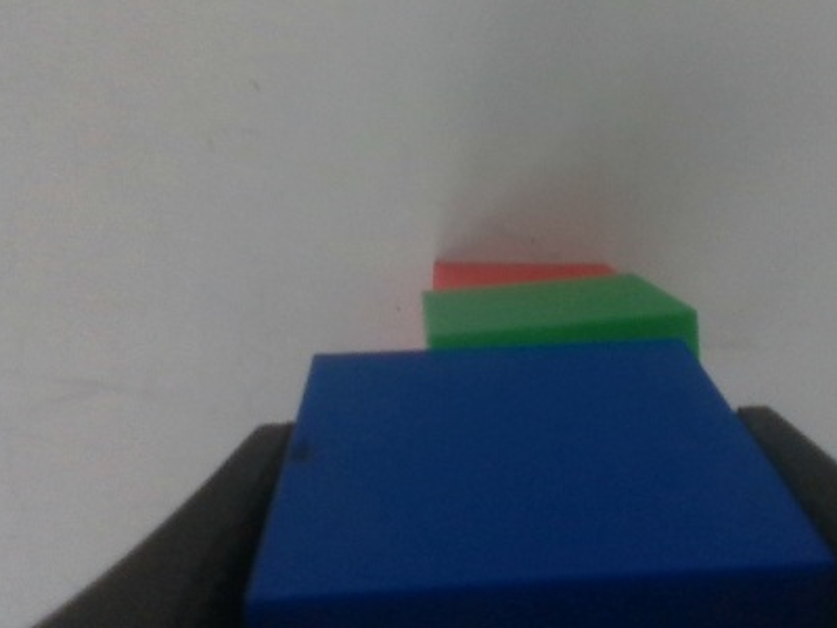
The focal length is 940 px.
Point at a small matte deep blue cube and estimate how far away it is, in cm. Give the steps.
Pixel: (528, 488)
Opposite edges: (279, 484), (781, 484)
Size in pixels = 781 - 279 = 502 px
True size ≈ 5.4 cm
Depth = focal length * true size / size in pixels = 940 * 5.4 / 502 = 10.1 cm
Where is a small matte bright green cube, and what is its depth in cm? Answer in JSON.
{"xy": [555, 321], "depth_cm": 21.6}
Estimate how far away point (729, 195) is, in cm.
26.9
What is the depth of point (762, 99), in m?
0.267
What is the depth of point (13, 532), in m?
0.260
